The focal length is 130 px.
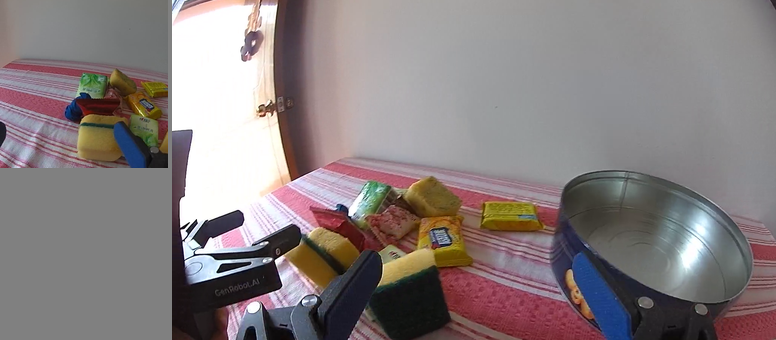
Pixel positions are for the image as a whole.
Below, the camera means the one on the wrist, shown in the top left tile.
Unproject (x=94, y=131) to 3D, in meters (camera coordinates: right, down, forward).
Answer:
(0.013, 0.054, 0.145)

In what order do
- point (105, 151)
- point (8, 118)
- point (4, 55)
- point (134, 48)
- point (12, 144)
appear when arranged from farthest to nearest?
point (4, 55), point (134, 48), point (8, 118), point (12, 144), point (105, 151)

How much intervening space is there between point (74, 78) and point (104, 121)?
232 millimetres

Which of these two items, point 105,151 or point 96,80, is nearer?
point 105,151

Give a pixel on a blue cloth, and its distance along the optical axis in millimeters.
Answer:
(73, 111), 209 millimeters

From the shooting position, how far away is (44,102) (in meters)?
0.27

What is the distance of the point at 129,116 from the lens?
0.24m

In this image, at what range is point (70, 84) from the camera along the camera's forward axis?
338 mm

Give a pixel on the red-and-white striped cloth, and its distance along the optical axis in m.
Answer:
(29, 93), 0.299 m

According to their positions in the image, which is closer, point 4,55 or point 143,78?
point 143,78

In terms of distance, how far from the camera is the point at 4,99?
271mm

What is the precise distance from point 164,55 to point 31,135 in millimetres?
474

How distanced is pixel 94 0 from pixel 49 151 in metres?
0.44

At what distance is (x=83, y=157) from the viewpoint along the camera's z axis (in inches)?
5.89

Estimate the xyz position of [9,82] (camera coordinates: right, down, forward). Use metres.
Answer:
(-0.220, -0.004, 0.343)

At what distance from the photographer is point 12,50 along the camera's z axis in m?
0.55

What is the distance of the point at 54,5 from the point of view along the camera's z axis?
1.335ft

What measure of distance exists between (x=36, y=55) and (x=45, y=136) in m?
0.42

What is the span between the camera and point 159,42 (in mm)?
388

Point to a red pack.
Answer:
(97, 105)
